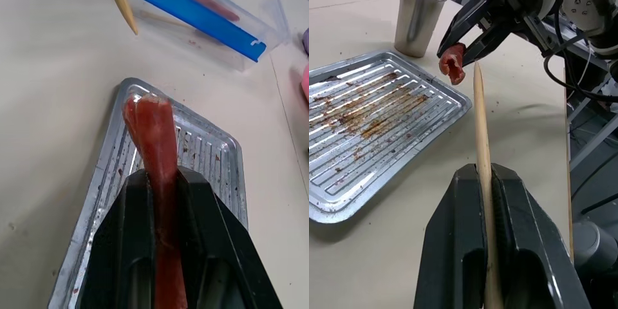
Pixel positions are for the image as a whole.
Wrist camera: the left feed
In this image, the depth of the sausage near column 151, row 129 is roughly 8.3 centimetres.
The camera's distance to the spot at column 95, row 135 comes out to 18.4 centimetres.
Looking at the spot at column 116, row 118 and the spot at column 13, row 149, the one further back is the spot at column 116, row 118.
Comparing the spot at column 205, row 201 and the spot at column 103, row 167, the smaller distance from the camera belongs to the spot at column 205, row 201.
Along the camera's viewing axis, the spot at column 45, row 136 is 16.4 centimetres out.
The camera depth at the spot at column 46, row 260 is 13.5 centimetres.
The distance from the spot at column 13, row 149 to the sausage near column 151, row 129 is 10.8 centimetres.
